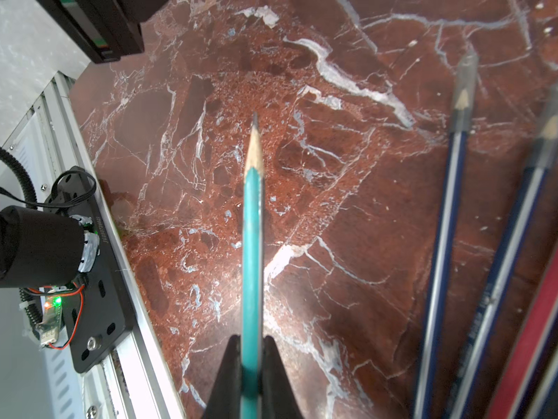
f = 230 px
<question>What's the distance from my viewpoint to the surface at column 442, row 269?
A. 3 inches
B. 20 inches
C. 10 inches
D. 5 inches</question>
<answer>D. 5 inches</answer>
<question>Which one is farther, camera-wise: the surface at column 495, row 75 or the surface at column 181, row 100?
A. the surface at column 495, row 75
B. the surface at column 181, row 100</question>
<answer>B. the surface at column 181, row 100</answer>
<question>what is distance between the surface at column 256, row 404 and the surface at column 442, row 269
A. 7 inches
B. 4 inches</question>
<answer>B. 4 inches</answer>
